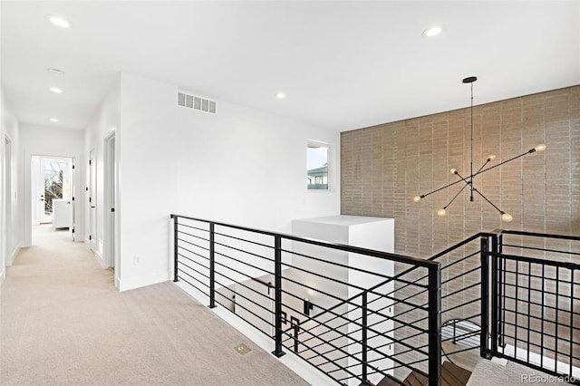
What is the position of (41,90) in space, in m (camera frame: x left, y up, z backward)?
(3.51, 1.45, -4.03)

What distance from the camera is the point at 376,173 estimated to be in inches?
243

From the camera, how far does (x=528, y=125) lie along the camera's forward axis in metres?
4.33

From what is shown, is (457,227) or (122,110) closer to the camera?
(122,110)

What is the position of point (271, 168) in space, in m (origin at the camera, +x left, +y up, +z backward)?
(0.35, 0.45, -5.34)

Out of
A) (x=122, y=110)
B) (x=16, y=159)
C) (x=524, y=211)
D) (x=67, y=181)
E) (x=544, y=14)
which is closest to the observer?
(x=544, y=14)

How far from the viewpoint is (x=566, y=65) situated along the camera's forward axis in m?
3.29

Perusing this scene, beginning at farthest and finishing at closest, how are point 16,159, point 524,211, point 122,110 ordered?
point 16,159 > point 524,211 > point 122,110

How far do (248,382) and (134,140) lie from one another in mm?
2972

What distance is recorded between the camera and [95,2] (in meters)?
2.16

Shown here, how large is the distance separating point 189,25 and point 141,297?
285cm

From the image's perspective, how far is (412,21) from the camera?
94.7 inches

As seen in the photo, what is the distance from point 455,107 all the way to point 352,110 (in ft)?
5.70

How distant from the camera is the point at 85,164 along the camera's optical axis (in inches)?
258

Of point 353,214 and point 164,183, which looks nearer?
point 164,183

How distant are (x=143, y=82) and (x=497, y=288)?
4343 millimetres

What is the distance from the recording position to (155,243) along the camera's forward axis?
3652 millimetres

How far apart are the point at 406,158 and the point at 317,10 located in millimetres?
4103

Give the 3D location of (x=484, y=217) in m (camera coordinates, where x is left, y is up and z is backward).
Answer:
(-3.24, -0.42, -4.76)

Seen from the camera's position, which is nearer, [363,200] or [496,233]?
[496,233]

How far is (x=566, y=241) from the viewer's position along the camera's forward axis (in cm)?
400

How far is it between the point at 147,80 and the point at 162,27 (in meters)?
1.30

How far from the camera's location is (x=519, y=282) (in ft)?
14.6
